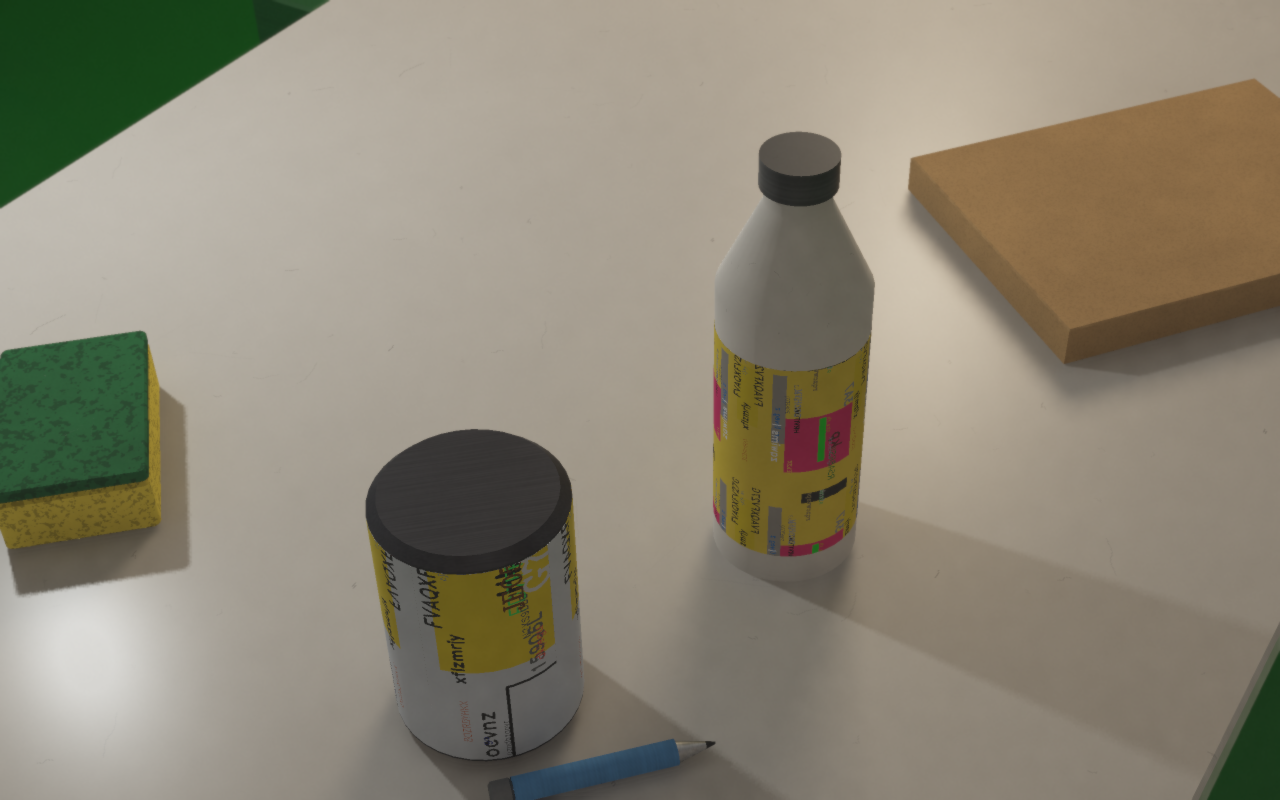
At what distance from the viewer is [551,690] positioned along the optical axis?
0.667m

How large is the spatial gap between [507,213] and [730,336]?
0.310 meters

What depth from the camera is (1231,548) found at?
29.89 inches

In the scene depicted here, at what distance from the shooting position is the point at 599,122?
40.64 inches

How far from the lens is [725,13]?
112.8 cm

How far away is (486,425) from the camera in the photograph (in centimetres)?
83.1

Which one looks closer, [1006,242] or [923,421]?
[923,421]

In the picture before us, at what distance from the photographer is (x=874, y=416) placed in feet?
2.721

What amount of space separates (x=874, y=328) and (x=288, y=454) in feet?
0.950

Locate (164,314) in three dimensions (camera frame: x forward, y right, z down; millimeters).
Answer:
(901, -240, -43)

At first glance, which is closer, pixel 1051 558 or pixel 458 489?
pixel 458 489

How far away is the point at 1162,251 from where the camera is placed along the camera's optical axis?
88.7 cm

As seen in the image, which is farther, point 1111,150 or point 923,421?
point 1111,150

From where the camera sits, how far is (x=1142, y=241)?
89.4 cm

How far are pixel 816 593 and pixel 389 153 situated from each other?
40.8cm

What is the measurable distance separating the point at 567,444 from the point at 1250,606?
304mm

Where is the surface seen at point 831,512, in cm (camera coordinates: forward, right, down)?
(73.1, 7.8, 4.6)
